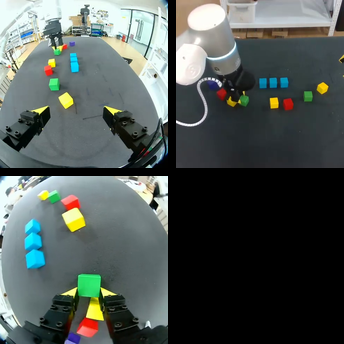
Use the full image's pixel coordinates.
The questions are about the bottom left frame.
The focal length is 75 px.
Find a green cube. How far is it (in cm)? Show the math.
Pixel: (88, 284)
Opposite edges: (77, 284), (100, 286)
Size in the image = √((100 - 77)² + (286 - 284)²) = 23 px
True size ≈ 3.1 cm
Depth = focal length × true size / size in the image = 75 × 3.1 / 23 = 10.1 cm
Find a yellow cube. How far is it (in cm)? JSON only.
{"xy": [94, 310], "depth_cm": 9.5}
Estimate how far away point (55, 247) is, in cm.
14.3
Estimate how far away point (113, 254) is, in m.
0.128
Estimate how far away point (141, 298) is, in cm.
11.1
